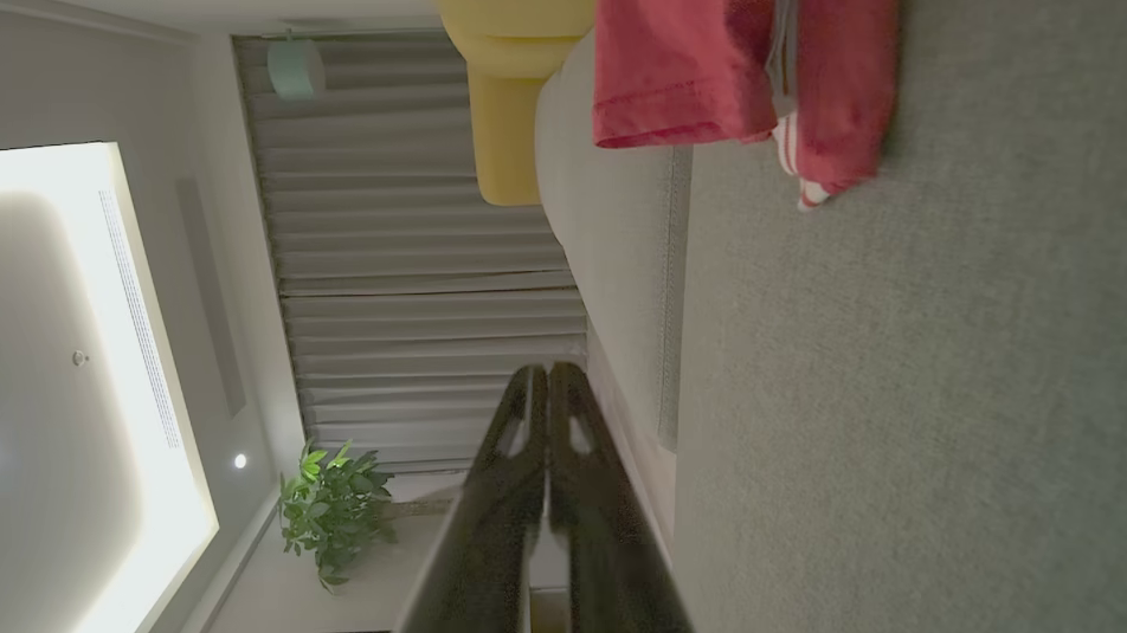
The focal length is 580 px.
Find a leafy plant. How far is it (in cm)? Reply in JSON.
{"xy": [334, 497], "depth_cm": 337.6}
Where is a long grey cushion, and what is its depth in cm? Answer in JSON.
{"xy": [613, 189], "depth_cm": 70.6}
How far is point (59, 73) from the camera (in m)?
2.37
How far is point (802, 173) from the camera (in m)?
0.19
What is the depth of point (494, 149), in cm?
283.0
